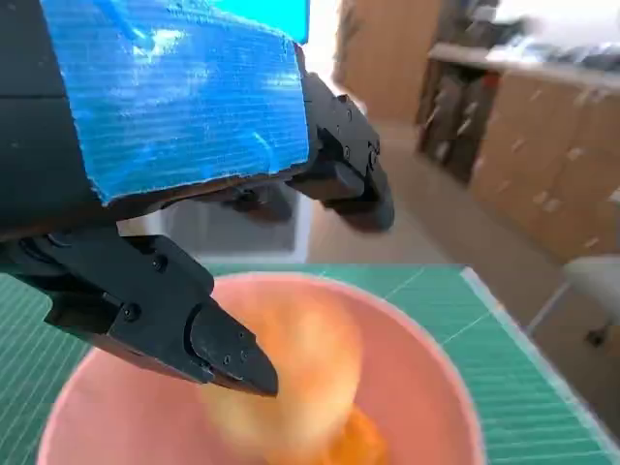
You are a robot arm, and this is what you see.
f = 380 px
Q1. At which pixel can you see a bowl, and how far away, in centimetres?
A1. (426, 368), 22 cm

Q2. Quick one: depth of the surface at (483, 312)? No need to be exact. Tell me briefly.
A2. Along the camera's viewing axis, the surface at (483, 312) is 40 cm out.

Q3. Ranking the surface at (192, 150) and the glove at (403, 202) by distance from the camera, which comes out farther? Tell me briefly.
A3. I can't find the glove in this picture.

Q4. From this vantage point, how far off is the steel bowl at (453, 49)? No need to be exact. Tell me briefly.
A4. I don't see the steel bowl anywhere in the frame.

